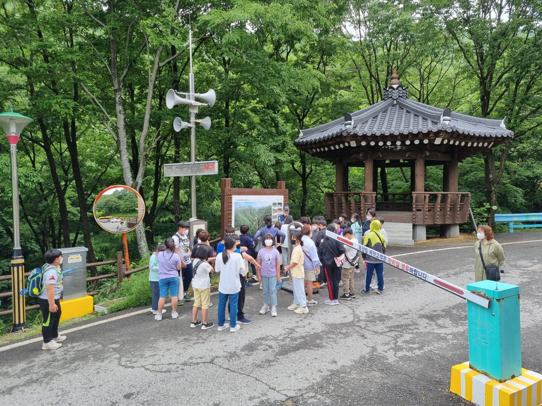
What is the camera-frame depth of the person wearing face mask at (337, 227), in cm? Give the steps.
Opposite edges: (335, 219), (340, 234)
Actual size parallel to the image plane ≈ 38.7 cm
Apparent size = √((340 - 335)² + (234 - 219)²) = 16 px
Focal length ≈ 350 px
Depth = focal length × actual size / apparent size = 350 × 38.7 / 16 = 846.6 cm
